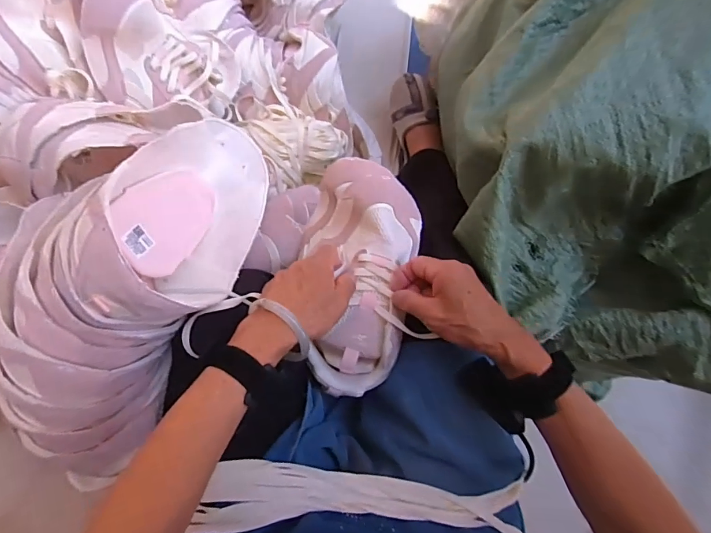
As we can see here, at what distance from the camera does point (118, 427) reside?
1.277ft

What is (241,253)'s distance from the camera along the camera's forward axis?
43.5 cm

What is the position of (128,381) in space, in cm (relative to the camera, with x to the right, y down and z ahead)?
(-21.1, 10.7, 38.8)

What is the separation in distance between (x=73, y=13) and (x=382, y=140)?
22.11 inches

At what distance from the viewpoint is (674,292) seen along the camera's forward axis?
1.903ft

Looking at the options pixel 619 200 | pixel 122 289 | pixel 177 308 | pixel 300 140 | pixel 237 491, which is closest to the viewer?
pixel 122 289

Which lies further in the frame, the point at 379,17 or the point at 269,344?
the point at 379,17

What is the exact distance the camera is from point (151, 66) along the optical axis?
492 mm

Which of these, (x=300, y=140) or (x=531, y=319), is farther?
(x=300, y=140)

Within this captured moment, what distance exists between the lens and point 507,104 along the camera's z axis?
52.7 cm

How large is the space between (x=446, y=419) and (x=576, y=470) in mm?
122

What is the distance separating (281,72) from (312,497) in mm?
608

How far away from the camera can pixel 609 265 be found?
0.633 m

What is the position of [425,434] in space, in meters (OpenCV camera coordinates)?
(0.070, 0.172, 0.454)

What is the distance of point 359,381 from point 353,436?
0.073 m

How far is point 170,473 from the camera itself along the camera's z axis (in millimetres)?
287

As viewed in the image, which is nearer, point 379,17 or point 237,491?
point 237,491

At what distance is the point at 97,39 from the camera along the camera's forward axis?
0.446 m

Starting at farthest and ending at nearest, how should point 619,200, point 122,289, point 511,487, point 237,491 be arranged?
point 619,200
point 511,487
point 237,491
point 122,289

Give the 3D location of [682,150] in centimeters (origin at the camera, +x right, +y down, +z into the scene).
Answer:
(33.4, -12.0, 47.5)

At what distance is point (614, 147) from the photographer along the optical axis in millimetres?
467

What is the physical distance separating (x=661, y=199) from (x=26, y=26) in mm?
761

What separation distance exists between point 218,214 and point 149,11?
24.2 centimetres
